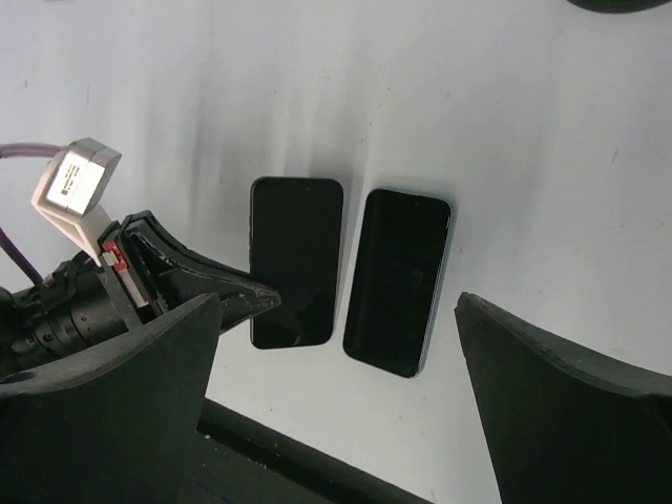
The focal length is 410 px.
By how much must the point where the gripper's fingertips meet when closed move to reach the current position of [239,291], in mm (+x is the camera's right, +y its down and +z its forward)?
(-76, 11, 166)

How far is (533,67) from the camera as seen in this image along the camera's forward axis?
0.912 ft

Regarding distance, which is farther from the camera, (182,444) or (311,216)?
(311,216)

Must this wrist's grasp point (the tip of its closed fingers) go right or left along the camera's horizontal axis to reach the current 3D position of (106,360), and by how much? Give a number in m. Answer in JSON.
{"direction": "left", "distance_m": 0.047}

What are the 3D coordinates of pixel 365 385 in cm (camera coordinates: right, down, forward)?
(2.2, 11.3, 35.5)

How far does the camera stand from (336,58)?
0.34 metres

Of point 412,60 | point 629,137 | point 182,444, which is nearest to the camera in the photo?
point 182,444

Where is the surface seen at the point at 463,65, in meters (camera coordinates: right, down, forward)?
(0.090, -0.139, 0.298)

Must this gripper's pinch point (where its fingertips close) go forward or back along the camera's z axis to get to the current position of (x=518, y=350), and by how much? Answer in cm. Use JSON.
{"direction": "back", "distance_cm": 5.2}

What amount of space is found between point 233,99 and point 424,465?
1.222ft

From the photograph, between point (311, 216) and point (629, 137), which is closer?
point (629, 137)

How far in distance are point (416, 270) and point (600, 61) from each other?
18.3cm

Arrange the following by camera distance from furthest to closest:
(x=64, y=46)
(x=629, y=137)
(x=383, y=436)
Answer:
(x=64, y=46)
(x=383, y=436)
(x=629, y=137)

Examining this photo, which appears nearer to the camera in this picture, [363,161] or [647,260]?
[647,260]

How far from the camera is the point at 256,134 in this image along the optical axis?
0.39 m

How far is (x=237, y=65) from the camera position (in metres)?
0.39

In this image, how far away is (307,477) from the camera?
391mm

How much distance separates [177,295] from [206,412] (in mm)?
209

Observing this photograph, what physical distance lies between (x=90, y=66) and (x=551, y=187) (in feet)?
1.72

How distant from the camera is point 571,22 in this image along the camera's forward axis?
0.27 meters

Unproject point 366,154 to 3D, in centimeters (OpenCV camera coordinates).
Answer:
(2.2, -8.2, 33.8)

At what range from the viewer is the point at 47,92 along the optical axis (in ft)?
1.75

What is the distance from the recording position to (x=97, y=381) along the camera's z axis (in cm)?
7.4

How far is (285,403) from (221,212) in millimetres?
199

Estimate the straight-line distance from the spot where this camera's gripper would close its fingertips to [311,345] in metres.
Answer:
0.22

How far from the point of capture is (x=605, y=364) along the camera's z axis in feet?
0.27

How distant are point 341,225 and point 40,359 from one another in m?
0.23
